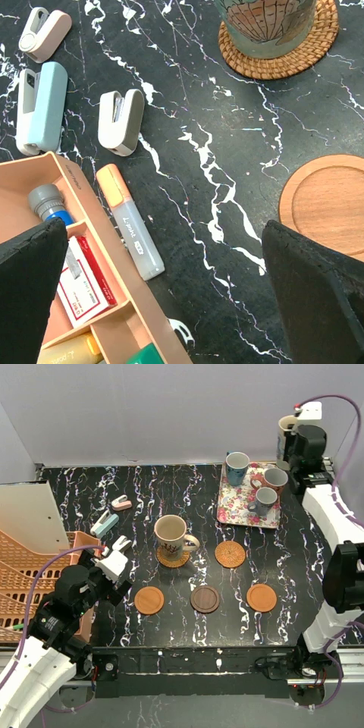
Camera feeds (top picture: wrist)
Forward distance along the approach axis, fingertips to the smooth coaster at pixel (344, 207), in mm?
64 mm
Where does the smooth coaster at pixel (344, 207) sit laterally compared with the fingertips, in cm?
right 13.6 cm
